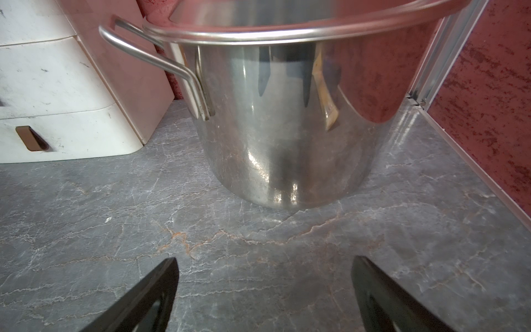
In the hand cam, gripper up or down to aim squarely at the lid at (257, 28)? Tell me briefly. Up, in its own frame.
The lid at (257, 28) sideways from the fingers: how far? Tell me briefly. Best guess: 0.3 centimetres to the left.
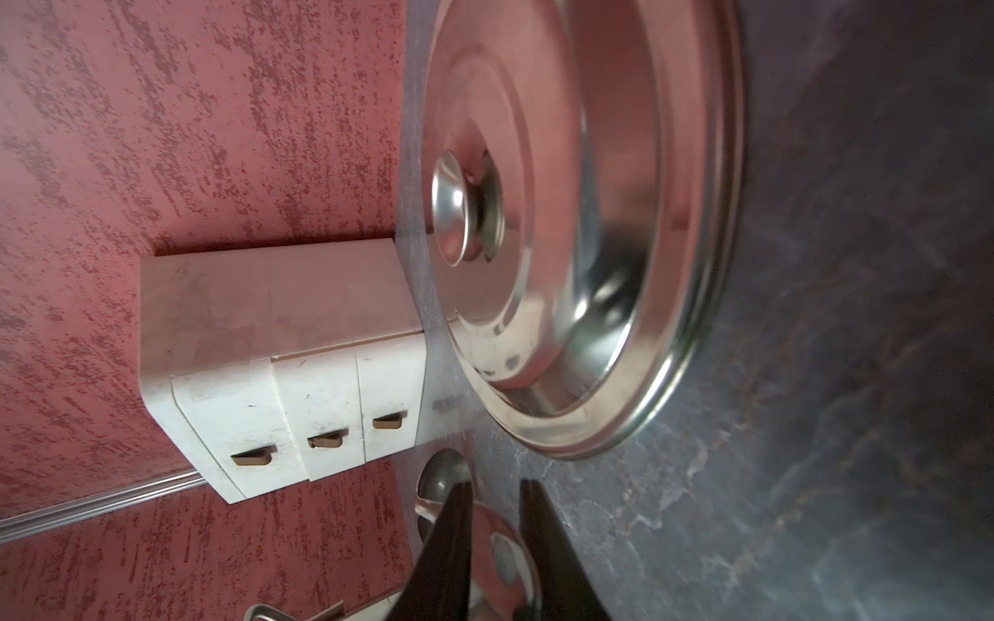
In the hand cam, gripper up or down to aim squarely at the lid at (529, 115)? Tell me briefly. Up, in its own frame.
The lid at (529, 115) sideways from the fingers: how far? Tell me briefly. Best guess: 1.4 centimetres to the right.
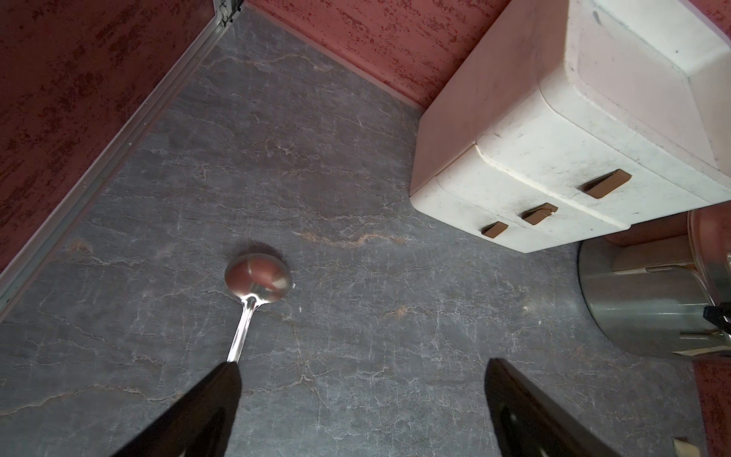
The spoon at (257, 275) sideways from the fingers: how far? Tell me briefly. Best guess: 11.7 centimetres to the left.
